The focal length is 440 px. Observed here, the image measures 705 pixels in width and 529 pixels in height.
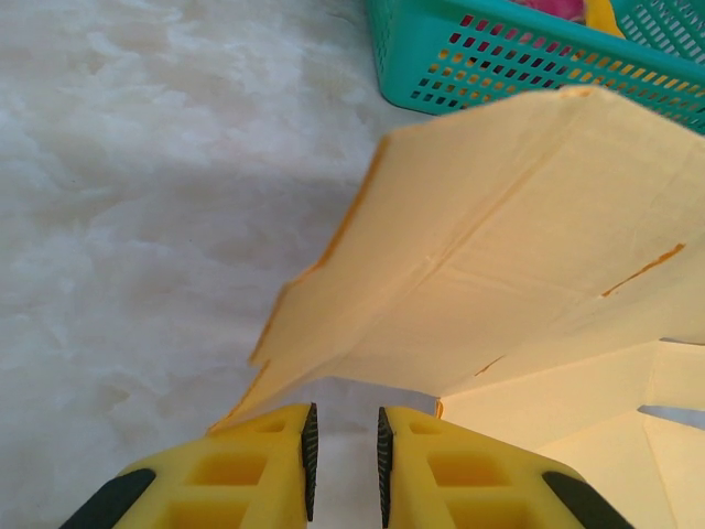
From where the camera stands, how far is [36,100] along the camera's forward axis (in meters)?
0.240

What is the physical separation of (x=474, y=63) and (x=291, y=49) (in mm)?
141

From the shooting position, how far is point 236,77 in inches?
11.81

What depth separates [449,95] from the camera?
320 millimetres

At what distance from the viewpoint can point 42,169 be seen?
22.1cm

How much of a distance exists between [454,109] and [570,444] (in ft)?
0.803

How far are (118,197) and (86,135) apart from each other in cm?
4.7

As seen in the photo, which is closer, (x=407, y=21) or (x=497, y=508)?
(x=497, y=508)

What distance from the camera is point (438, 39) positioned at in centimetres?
27.1

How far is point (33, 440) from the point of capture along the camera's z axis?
0.163 m

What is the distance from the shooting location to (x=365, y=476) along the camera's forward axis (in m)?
0.193

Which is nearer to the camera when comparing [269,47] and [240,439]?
[240,439]

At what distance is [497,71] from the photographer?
0.299m

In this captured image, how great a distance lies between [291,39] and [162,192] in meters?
0.186

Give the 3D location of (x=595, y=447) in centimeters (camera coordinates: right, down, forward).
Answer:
(13.1, 9.4, 22.5)

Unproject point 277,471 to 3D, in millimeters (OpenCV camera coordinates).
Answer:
(-10, 30, 64)

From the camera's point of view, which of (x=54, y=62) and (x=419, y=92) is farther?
(x=419, y=92)
